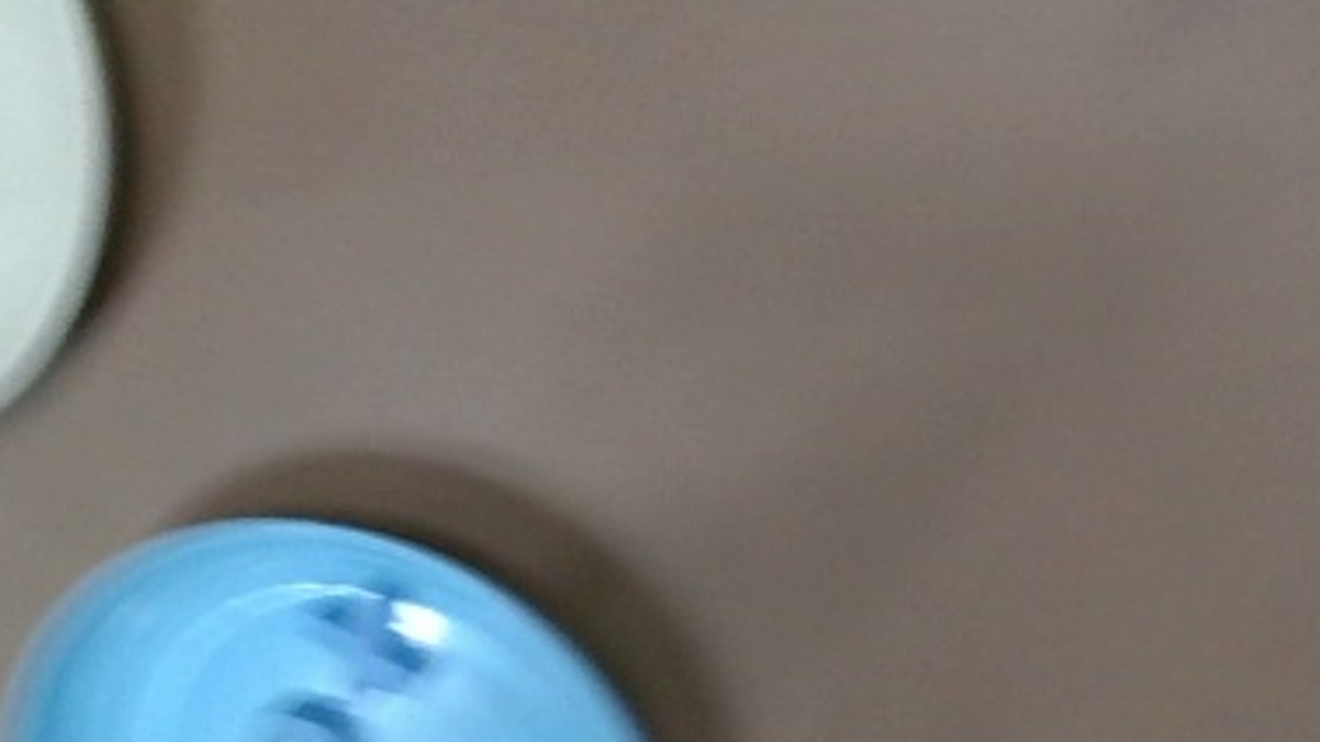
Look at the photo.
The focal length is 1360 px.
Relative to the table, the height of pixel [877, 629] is 0.0 inches.
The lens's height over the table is 12.7 inches.
